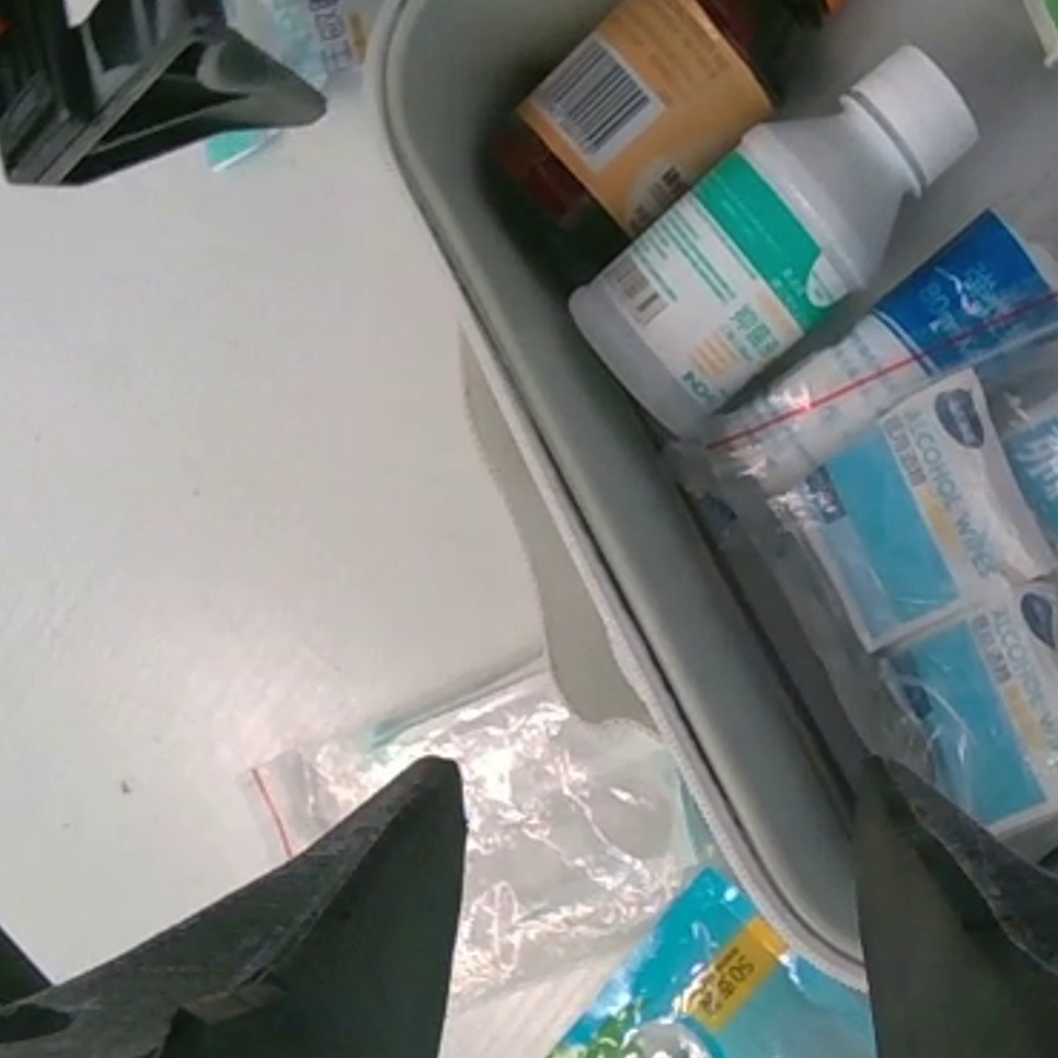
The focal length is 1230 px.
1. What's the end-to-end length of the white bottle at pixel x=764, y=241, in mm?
100 mm
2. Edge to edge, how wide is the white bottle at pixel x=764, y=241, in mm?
41 mm
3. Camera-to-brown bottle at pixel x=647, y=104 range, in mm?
288 mm
